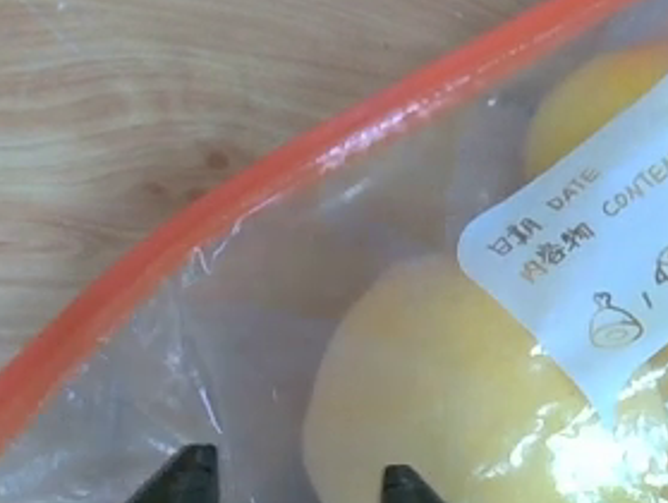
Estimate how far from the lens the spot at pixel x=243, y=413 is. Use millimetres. Close to 227 millimetres.
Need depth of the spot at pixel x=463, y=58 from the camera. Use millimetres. I'd say 231 millimetres.
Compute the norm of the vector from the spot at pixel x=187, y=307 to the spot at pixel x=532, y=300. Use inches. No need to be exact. approx 3 inches
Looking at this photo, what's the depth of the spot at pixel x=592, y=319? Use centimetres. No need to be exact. It's about 19 centimetres away.
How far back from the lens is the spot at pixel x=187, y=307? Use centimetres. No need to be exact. It's roughly 23 centimetres from the lens.
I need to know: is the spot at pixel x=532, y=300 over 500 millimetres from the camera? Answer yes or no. No
